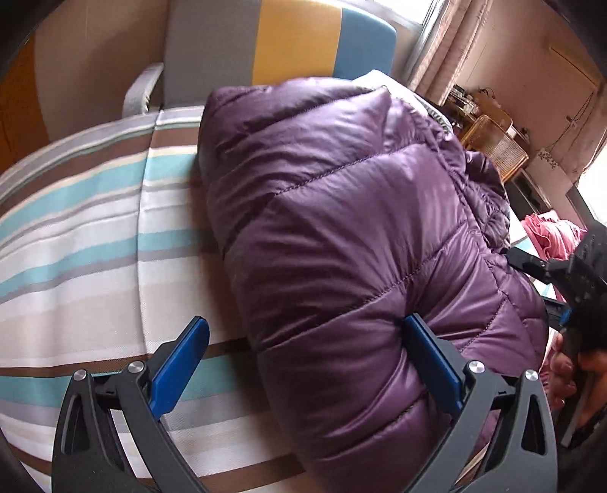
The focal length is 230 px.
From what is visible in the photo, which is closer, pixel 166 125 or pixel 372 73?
pixel 166 125

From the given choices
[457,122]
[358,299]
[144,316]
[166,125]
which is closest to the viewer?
[358,299]

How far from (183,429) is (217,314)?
8.0 cm

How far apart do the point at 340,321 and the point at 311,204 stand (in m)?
0.054

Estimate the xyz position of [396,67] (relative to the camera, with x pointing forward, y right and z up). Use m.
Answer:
(1.048, 0.600, 1.167)

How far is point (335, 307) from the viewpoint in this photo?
9.6 cm

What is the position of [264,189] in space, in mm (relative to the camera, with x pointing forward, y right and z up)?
(114, -18, 31)

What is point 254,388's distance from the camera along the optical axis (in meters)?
0.125

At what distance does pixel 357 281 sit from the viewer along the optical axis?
0.329 feet

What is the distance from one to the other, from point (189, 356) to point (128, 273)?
0.089 metres

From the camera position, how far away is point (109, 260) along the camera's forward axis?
132mm

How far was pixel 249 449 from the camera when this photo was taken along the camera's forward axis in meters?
0.104

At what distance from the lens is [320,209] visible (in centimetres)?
10.7

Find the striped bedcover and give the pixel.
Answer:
[95,235]

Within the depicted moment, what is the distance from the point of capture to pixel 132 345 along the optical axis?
0.110 meters

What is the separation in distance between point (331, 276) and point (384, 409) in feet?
0.211

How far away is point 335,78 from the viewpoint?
2.723ft

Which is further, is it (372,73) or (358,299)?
(372,73)

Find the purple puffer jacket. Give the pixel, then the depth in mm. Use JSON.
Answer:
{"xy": [341, 212], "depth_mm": 108}
